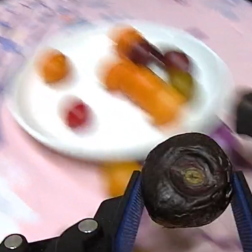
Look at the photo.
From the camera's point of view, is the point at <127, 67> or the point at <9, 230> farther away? point at <127, 67>
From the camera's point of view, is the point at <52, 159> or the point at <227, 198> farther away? point at <52, 159>
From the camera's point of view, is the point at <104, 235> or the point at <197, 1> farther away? point at <197, 1>
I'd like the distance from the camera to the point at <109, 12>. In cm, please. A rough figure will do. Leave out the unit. 49
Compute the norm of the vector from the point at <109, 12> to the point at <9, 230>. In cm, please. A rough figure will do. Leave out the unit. 44
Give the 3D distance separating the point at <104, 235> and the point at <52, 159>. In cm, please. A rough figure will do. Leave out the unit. 17
